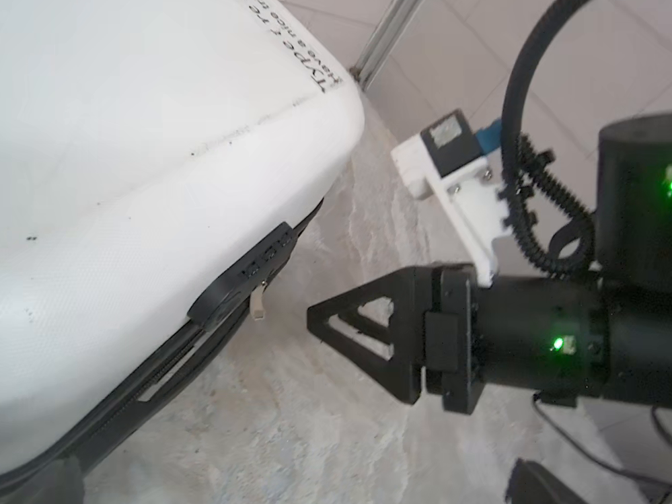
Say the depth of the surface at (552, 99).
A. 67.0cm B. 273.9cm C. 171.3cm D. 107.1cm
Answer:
A. 67.0cm
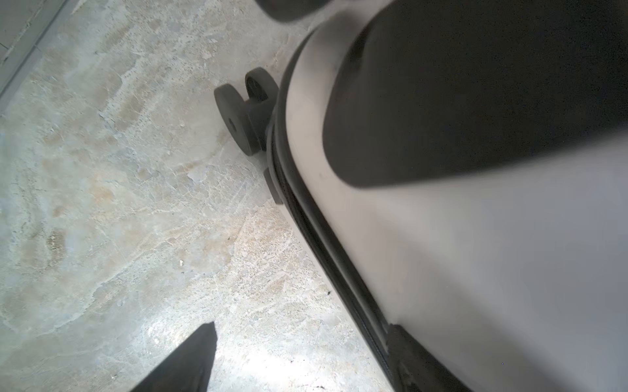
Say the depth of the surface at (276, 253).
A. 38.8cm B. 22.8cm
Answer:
B. 22.8cm
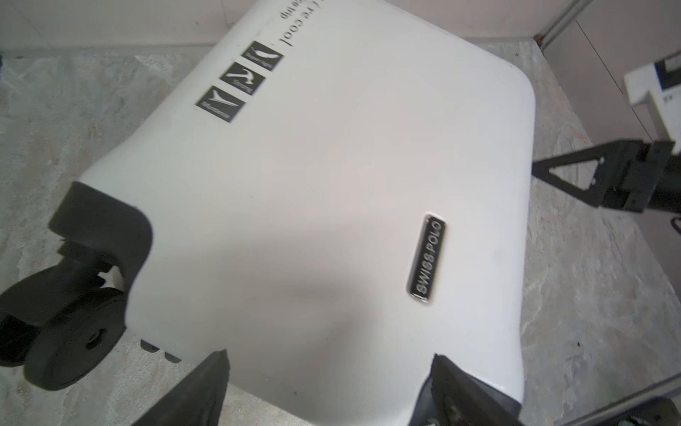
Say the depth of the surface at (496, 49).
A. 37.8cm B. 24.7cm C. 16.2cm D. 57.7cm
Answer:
D. 57.7cm
